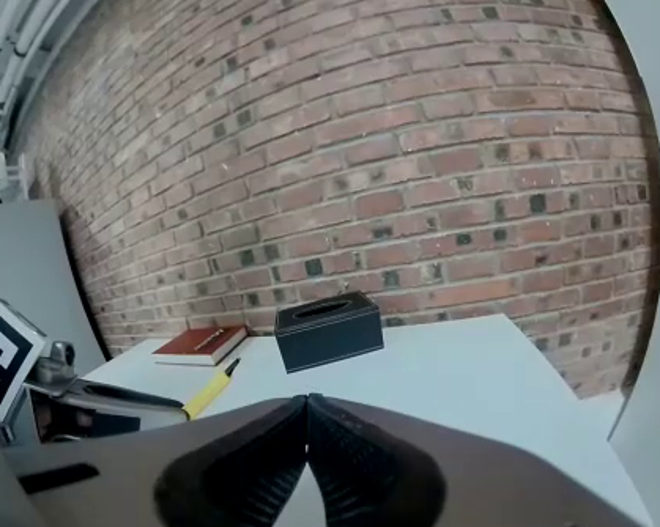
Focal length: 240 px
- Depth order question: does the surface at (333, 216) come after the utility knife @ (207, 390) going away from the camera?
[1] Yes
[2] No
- 1
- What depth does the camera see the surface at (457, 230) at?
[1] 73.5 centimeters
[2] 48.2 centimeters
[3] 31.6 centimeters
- 2
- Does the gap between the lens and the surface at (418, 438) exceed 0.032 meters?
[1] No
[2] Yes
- 2
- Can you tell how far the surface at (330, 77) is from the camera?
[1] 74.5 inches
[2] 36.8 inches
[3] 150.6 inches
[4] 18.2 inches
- 4
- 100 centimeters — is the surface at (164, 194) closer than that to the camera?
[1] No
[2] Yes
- 2
